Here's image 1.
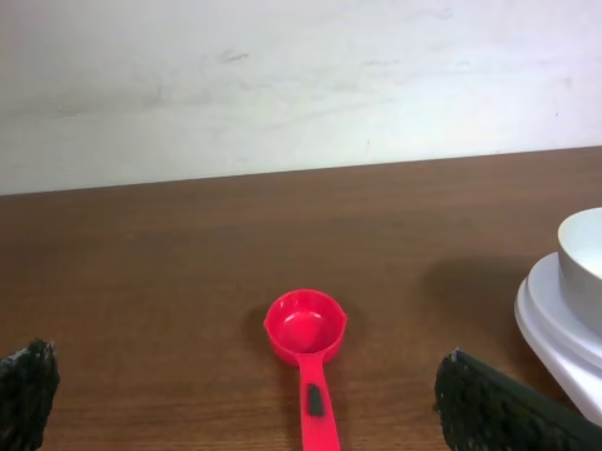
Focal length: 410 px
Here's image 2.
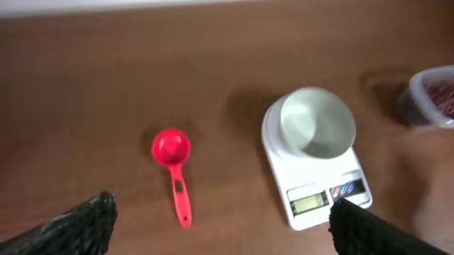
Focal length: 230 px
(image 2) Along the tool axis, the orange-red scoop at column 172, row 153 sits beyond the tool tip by 255 mm.
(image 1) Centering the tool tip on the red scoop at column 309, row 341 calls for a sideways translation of 43 mm to the right.
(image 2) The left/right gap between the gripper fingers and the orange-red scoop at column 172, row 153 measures 91 mm to the left.
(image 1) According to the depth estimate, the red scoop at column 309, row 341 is 314 mm from the camera.
